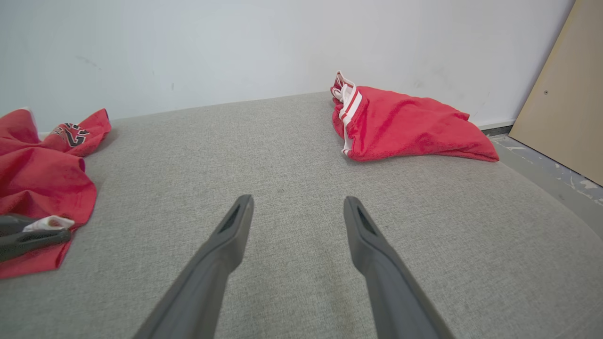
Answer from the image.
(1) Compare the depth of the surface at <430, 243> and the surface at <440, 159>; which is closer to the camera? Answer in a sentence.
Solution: Between the surface at <440, 159> and the surface at <430, 243>, the nearer to the camera turns out to be the surface at <430, 243>.
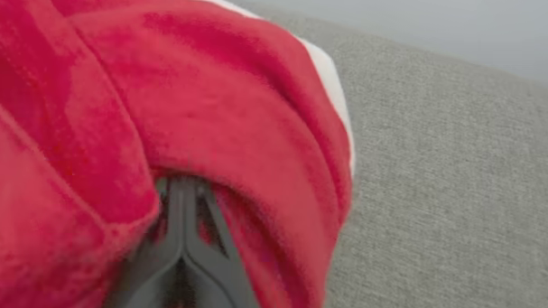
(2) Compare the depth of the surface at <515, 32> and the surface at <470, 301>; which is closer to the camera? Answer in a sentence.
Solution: Between the surface at <470, 301> and the surface at <515, 32>, the nearer to the camera turns out to be the surface at <470, 301>.
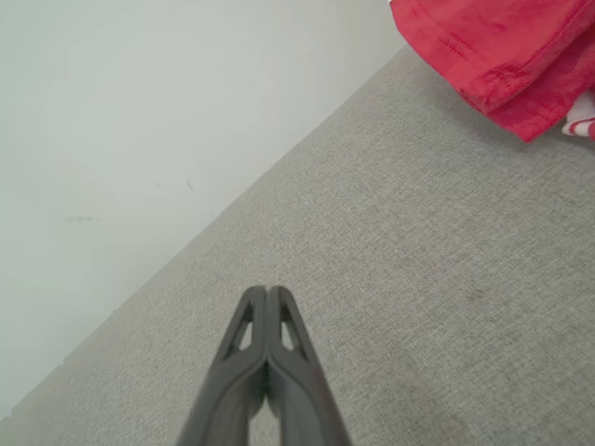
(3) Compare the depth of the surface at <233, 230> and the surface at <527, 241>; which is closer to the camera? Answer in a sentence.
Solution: Between the surface at <527, 241> and the surface at <233, 230>, the nearer to the camera turns out to be the surface at <527, 241>.
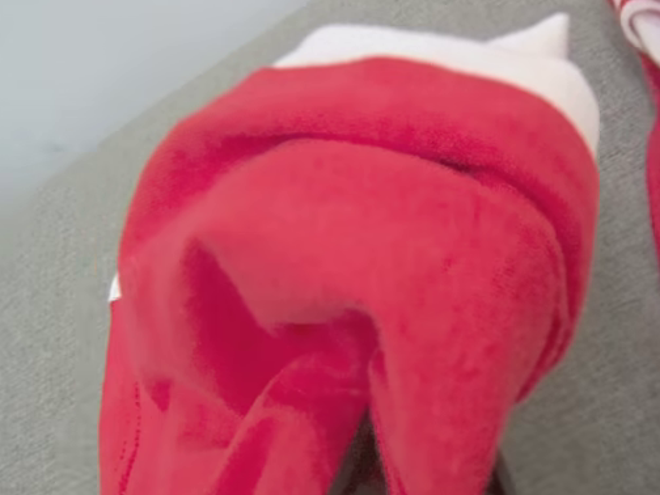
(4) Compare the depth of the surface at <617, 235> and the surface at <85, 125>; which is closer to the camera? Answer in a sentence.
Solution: Between the surface at <85, 125> and the surface at <617, 235>, the nearer to the camera turns out to be the surface at <617, 235>.
